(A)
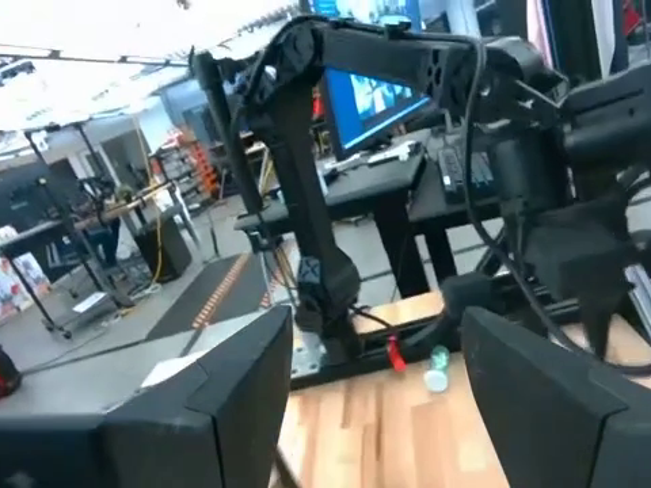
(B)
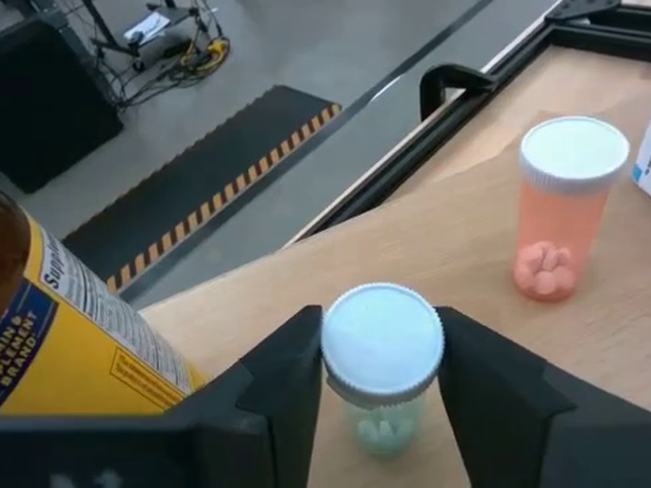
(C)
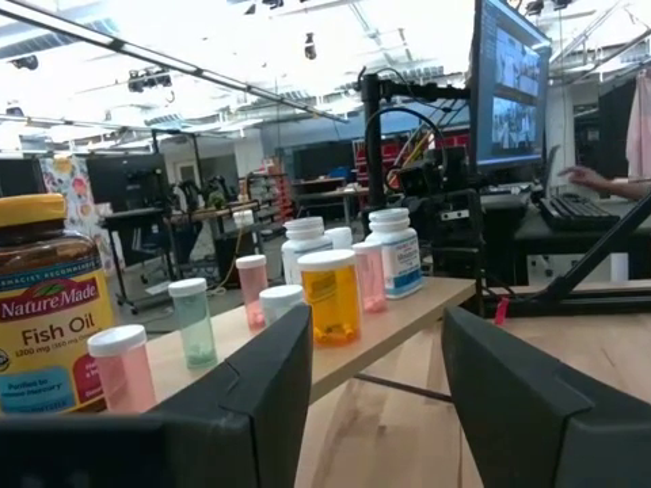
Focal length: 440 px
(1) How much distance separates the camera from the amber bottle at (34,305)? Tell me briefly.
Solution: 0.26 metres, roughly.
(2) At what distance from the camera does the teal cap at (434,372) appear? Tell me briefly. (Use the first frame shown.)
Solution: It's 0.52 metres away.
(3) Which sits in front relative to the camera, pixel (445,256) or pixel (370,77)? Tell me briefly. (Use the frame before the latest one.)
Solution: Pixel (445,256), I think.
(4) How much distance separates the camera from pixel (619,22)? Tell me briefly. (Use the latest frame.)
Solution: I'd say 4.25 metres.
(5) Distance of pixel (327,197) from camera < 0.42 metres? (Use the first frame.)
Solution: no
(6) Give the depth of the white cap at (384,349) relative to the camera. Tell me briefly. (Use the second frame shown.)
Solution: Looks like 0.09 metres.
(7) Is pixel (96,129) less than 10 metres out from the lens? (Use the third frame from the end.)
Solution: yes
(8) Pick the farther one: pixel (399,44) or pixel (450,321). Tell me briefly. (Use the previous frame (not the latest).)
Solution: That's pixel (399,44).
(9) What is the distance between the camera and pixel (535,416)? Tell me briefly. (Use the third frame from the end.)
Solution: The camera is 0.07 metres from pixel (535,416).
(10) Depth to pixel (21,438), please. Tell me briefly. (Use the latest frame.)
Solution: It's roughly 0.04 metres from the lens.
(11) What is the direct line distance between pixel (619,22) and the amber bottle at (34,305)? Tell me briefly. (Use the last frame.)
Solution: approx 5.52 metres
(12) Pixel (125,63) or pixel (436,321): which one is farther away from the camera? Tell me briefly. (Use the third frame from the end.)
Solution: Pixel (125,63), I'd say.
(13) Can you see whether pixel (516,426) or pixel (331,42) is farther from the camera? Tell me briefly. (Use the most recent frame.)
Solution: It would be pixel (331,42).
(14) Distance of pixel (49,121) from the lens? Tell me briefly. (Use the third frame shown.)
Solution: Around 4.67 metres.
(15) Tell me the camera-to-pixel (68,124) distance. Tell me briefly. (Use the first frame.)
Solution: Roughly 4.39 metres from the viewpoint.
